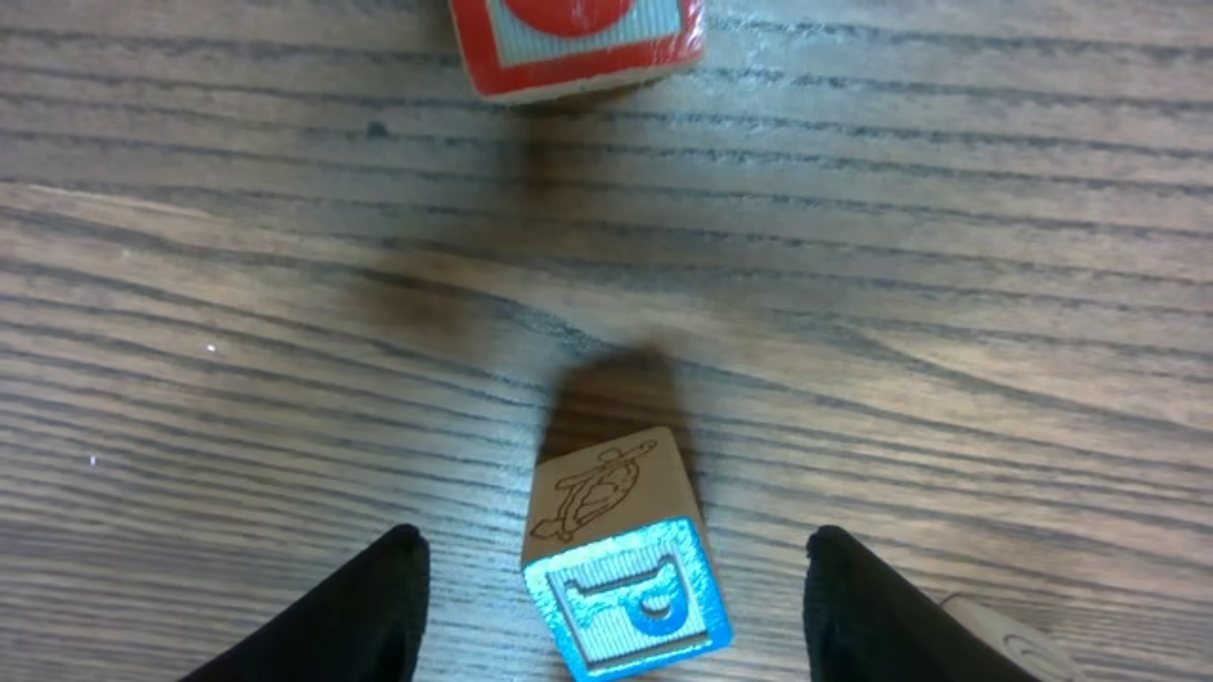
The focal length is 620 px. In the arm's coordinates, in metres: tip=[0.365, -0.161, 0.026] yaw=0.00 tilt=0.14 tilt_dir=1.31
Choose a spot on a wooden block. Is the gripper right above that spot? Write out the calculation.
Wooden block: pixel (616, 556)
Where the gripper would land: (602, 541)
Offset right in the picture ≈ 0.002 m
Offset up in the picture ≈ -0.002 m
Picture right, in the arm's axes = (cos(yaw), sin(yaw)) = (cos(0.00), sin(0.00)) = (1.000, 0.000)
Picture up, in the arm's axes = (-sin(yaw), cos(yaw)) = (0.000, 1.000)
Move = offset right * picture right + offset up * picture up = 0.002 * (1.000, 0.000) + (-0.002) * (0.000, 1.000) = (0.002, -0.002) m
Goal = tip + move = (0.365, -0.161) + (0.002, -0.002) = (0.367, -0.163) m
Length of the move = sqrt(0.002^2 + (-0.002)^2) = 0.003 m
Lined up (within 0.02 m)? 0.003 < 0.02, so yes
